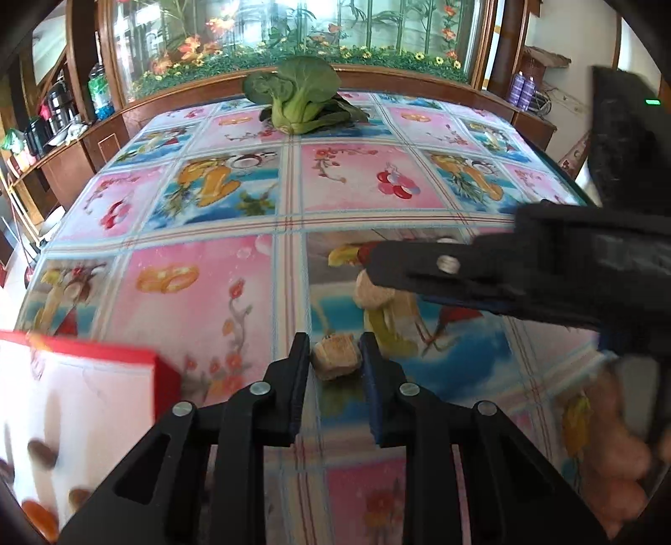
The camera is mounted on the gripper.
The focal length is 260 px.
From the lens, the worktop seen at (260,260) is about 15.8cm away.
The spot at (423,308) has a depth from the camera of 14.3cm.
A straight line from the worktop seen at (260,260) to the spot at (511,90) would be 154.2cm long.
In this image, the depth of the spot at (511,90) is roughly 84.0cm.
Between the spot at (374,279) and the spot at (460,412), the one lying at greater depth is the spot at (374,279).
When the spot at (292,378) and the spot at (304,329) are compared by distance to the camera, the closer is the spot at (292,378).
